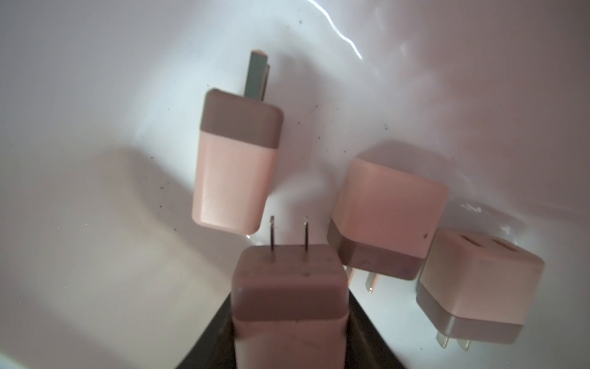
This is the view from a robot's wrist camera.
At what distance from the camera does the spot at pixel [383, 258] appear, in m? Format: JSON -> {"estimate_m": 0.094}
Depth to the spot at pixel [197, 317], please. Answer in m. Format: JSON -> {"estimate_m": 0.138}
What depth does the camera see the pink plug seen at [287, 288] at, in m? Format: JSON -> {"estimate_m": 0.069}
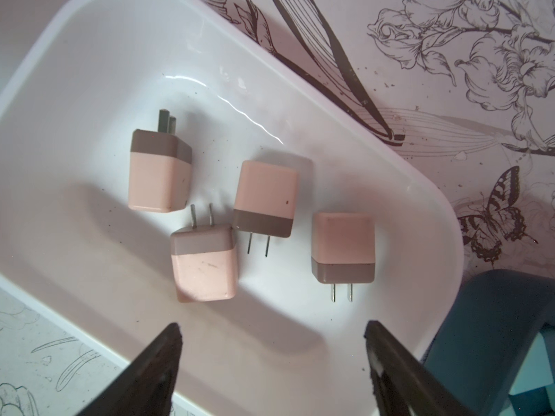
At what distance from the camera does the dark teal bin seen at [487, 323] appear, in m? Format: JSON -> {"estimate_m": 0.159}
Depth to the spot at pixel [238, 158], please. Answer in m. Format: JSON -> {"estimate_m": 0.182}
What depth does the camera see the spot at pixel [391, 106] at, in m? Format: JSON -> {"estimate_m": 0.192}
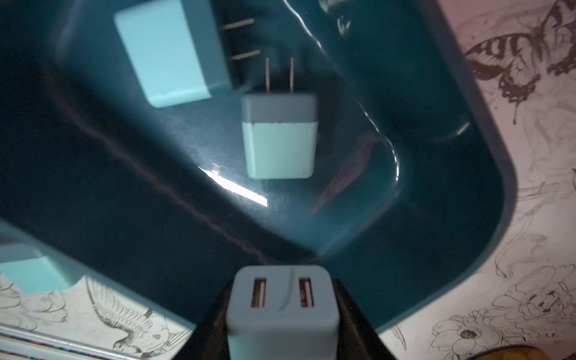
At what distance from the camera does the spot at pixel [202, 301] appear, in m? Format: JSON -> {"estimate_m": 0.122}
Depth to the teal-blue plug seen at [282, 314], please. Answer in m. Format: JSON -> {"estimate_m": 0.070}
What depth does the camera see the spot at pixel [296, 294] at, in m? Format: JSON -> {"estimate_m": 0.076}
